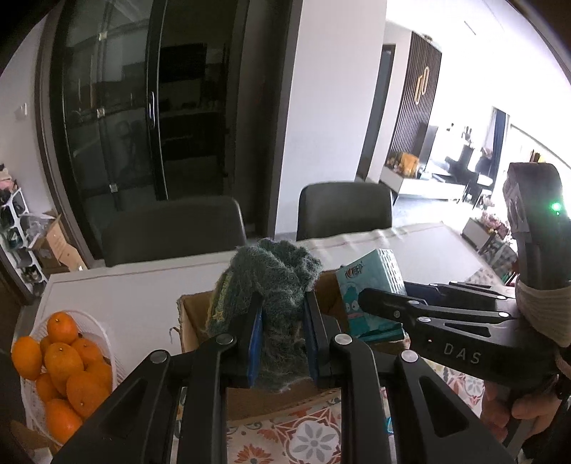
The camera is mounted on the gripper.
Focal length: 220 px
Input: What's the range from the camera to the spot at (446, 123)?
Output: 2212 millimeters
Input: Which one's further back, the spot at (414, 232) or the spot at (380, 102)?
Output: The spot at (380, 102)
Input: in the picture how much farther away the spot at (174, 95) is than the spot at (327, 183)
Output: 1627 millimeters
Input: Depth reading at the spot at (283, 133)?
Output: 1156 millimeters
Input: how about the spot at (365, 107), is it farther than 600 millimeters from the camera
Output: Yes
